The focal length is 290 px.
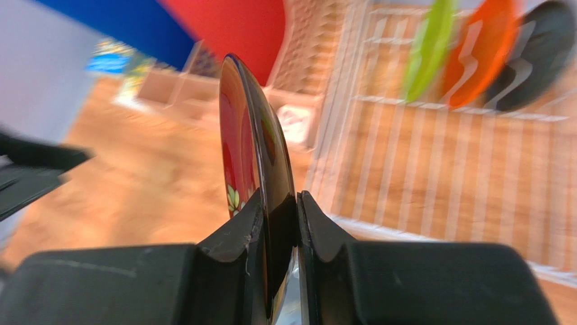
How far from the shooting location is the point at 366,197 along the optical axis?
43.4 cm

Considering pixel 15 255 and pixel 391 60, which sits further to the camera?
pixel 15 255

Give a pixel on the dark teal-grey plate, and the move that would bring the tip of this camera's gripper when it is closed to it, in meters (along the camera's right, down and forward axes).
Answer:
[542,54], offset (0.298, -0.140, 0.183)

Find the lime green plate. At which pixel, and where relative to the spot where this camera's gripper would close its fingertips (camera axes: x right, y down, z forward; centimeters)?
[430, 48], offset (17.8, -15.5, 20.1)

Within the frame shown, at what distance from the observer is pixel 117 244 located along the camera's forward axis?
0.528 metres

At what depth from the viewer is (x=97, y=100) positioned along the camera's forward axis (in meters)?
0.655

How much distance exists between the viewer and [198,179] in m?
0.522

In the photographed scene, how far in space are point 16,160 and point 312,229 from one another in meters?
0.402

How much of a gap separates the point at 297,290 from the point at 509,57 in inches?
16.77

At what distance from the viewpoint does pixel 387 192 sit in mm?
428

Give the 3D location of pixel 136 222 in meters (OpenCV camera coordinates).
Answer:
(-0.271, 0.111, 0.530)

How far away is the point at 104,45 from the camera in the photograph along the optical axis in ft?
2.181

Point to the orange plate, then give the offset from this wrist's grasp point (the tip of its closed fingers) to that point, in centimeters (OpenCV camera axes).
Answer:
[484, 51], offset (24.0, -14.9, 19.4)

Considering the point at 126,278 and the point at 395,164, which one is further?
the point at 395,164

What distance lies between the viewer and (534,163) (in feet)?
1.271

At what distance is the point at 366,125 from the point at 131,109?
48.6 centimetres

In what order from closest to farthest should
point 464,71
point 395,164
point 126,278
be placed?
point 126,278
point 464,71
point 395,164

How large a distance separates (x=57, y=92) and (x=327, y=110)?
0.624 meters

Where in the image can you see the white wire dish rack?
(419, 183)

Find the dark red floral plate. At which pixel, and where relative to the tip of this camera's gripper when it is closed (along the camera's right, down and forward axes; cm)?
(260,135), offset (-0.9, -2.8, -3.0)

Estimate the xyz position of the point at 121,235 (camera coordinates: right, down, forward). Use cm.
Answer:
(-30.1, 13.6, 53.1)

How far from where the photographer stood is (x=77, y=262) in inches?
1.33
